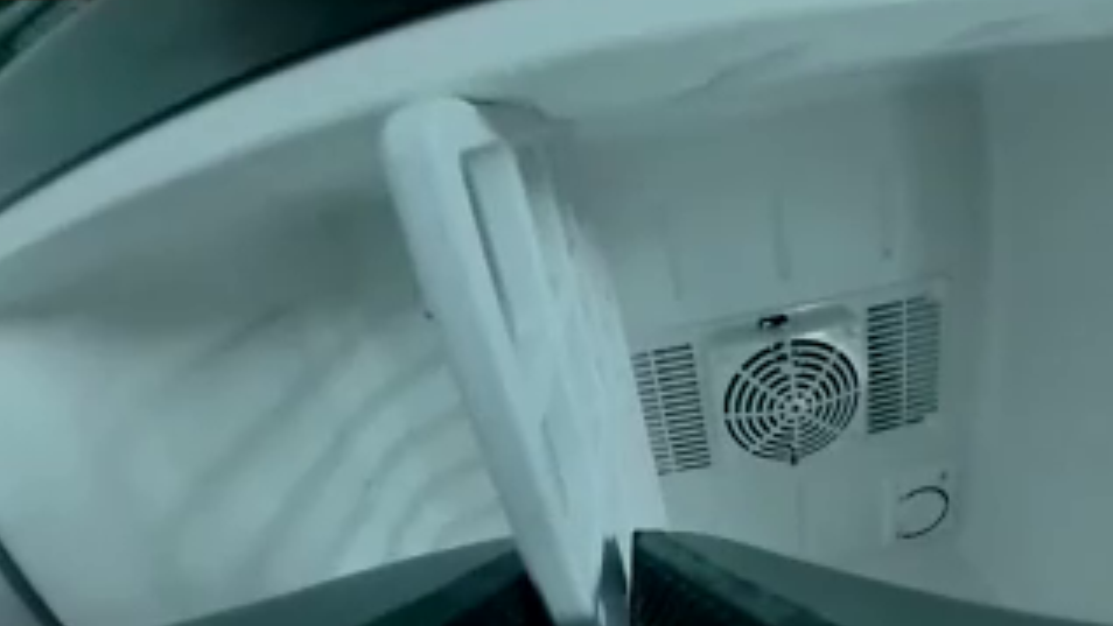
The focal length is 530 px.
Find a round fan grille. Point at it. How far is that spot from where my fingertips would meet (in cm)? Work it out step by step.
Where the fingertips would meet: pixel (623, 531), depth ≈ 11.0 cm
Round fan grille: pixel (796, 393), depth ≈ 29.5 cm
Ahead = object depth - fingertip depth = 29.5 - 11.0 = 18.5 cm
Right of the fingertips ≈ 11.4 cm
Down from the fingertips ≈ 0.8 cm
Straight-line distance = sqrt(ahead^2 + right^2 + down^2) = sqrt(18.5^2 + 11.4^2 + 0.8^2) = 21.7 cm
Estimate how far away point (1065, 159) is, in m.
0.19
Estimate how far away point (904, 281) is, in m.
0.27
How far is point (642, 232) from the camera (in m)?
0.27
